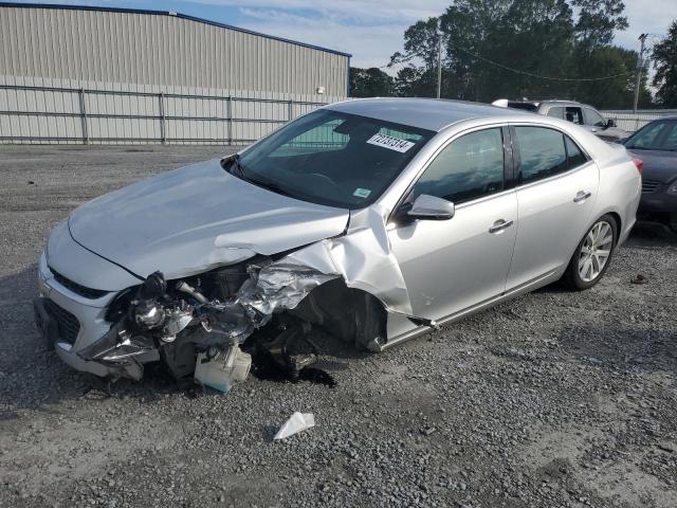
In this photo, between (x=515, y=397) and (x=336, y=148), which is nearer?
(x=515, y=397)

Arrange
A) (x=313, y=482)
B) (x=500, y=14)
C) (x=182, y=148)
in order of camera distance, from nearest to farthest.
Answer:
(x=313, y=482), (x=182, y=148), (x=500, y=14)

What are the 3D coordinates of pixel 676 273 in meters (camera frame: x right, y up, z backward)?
(3.56, -0.21, -6.14)

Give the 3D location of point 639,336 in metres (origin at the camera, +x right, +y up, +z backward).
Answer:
(2.33, -0.64, -4.52)

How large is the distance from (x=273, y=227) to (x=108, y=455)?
1.43 metres

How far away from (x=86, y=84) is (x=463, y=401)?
72.7 feet

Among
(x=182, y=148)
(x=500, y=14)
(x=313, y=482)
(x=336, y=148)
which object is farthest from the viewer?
(x=500, y=14)

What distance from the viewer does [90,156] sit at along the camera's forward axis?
620 inches

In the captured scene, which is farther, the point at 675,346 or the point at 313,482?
the point at 675,346

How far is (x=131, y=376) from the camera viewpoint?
10.2 ft

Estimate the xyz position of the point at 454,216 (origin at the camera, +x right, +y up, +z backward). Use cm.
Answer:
(75, 24, -378)

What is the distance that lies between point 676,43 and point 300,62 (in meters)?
53.4

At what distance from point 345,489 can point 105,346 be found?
138cm

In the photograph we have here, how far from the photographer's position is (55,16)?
22.3m

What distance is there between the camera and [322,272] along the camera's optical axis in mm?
3260

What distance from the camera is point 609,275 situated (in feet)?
19.7

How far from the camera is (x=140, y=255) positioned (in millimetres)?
3068

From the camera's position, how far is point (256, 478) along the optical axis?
271 cm

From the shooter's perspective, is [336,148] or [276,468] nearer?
[276,468]

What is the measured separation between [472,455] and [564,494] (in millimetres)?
457

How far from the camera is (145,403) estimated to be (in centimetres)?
325

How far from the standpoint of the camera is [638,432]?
3.22 metres

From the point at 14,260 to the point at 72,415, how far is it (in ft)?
10.2
